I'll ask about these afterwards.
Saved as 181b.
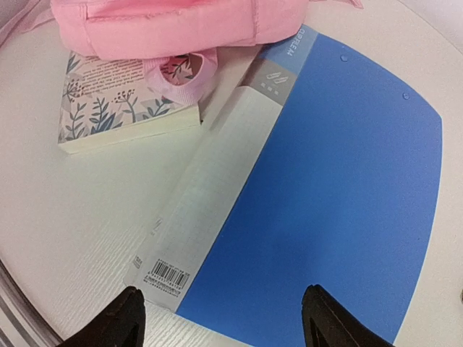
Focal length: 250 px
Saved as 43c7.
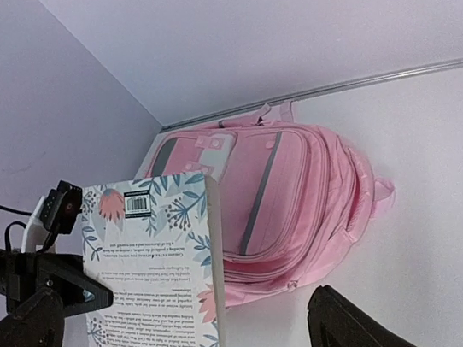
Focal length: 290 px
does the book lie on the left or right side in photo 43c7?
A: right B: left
B
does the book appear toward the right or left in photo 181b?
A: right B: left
B
